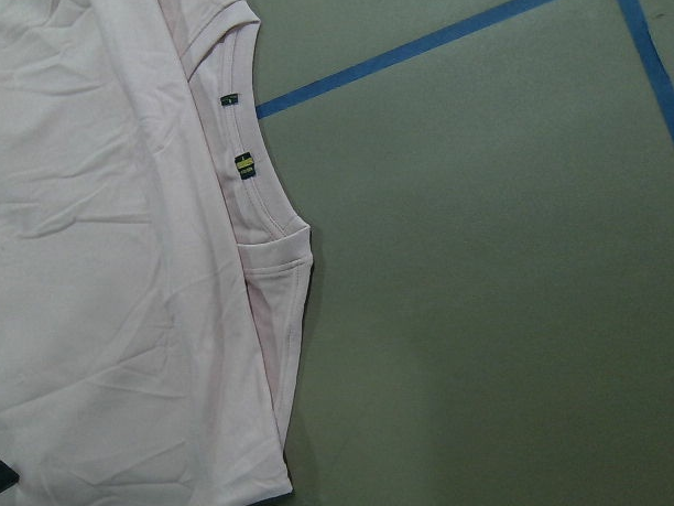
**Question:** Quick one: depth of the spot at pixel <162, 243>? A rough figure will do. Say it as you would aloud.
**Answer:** thirty-six centimetres

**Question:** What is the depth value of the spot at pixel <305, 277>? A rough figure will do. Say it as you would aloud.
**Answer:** thirty-three centimetres

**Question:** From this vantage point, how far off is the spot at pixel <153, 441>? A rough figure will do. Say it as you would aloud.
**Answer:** thirty-five centimetres

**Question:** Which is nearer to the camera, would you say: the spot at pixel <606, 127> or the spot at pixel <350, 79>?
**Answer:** the spot at pixel <606, 127>

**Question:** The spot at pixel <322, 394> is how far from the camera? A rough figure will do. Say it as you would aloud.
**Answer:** thirty-two centimetres

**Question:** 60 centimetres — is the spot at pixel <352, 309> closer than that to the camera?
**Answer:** yep

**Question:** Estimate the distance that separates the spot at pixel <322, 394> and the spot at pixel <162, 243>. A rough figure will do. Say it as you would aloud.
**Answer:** fifteen centimetres

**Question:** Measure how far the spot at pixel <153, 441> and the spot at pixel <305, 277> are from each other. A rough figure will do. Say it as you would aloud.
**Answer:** fifteen centimetres

